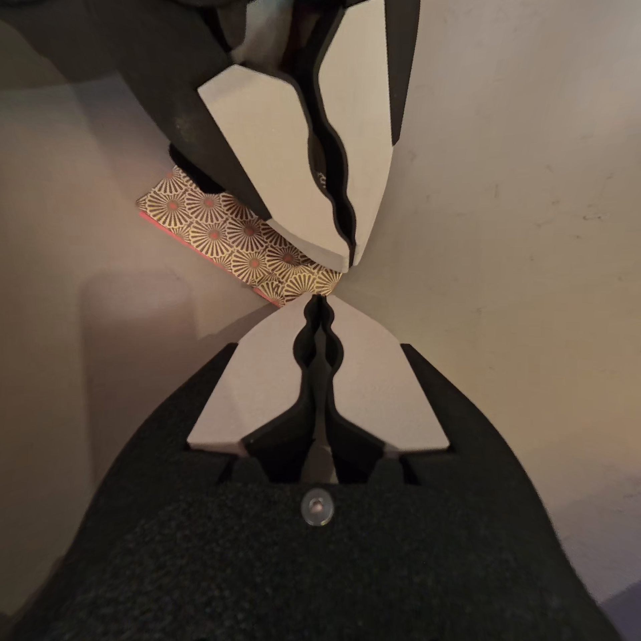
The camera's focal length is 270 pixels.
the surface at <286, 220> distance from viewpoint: 10.4 cm.
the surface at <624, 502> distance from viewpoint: 15.7 cm.
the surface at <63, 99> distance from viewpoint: 13.8 cm.
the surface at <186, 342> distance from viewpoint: 13.5 cm.
